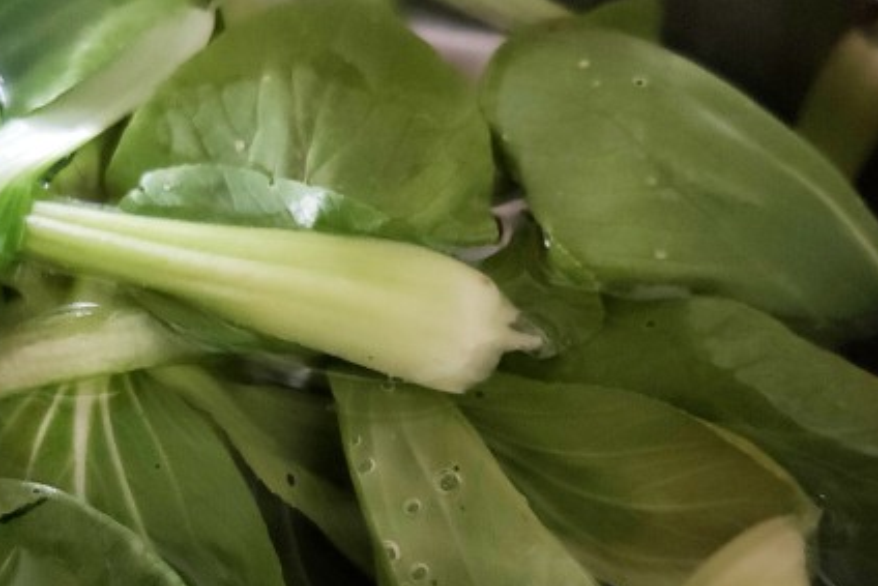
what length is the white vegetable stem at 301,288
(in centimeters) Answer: 9.3
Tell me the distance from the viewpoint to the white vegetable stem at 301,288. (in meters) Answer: 0.373
